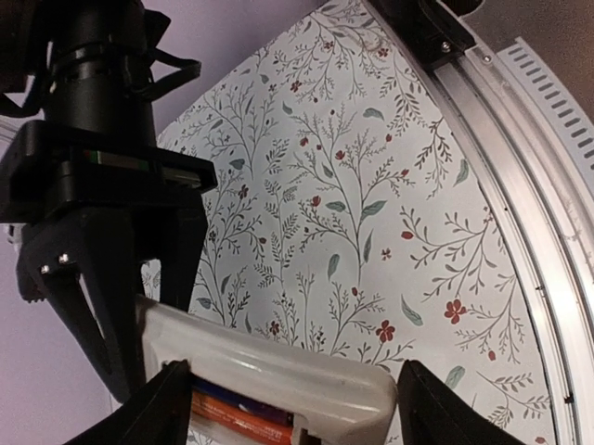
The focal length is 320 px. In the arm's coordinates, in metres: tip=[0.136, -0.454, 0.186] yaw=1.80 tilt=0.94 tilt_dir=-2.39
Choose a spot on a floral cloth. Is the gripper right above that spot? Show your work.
Floral cloth: at (355, 246)
Spot straight below the gripper: (295, 381)
Error right in the image ≈ -0.056 m (as if seen from straight overhead; perspective puts the point's pixel right of the landing spot)
Error up in the image ≈ 0.092 m
Image right, in the arm's axes = (cos(yaw), sin(yaw)) = (cos(1.80), sin(1.80)) = (-0.227, 0.974)
Image up, in the arm's axes = (-sin(yaw), cos(yaw)) = (-0.974, -0.227)
Move = error right · image right + error up · image up = -0.056 · (-0.227, 0.974) + 0.092 · (-0.974, -0.227) = (-0.077, -0.075) m
Goal = tip + move = (0.136, -0.454) + (-0.077, -0.075) = (0.059, -0.529) m
Distance to move = √((-0.077)² + (-0.075)²) = 0.107 m
Lined up (within 0.02 m)? 0.107 ≥ 0.02, so no
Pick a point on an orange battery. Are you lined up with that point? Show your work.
Orange battery: at (264, 431)
Spot straight below the gripper: (295, 381)
Error right in the image ≈ -0.007 m
Error up in the image ≈ -0.018 m
Image right, in the arm's axes = (cos(yaw), sin(yaw)) = (cos(1.80), sin(1.80)) = (-0.227, 0.974)
Image up, in the arm's axes = (-sin(yaw), cos(yaw)) = (-0.974, -0.227)
Move = error right · image right + error up · image up = -0.007 · (-0.227, 0.974) + (-0.018) · (-0.974, -0.227) = (0.019, -0.003) m
Goal = tip + move = (0.136, -0.454) + (0.019, -0.003) = (0.155, -0.457) m
Distance to move = √(0.019² + (-0.003)²) = 0.019 m
Lined up (within 0.02 m)? 0.019 < 0.02, so yes
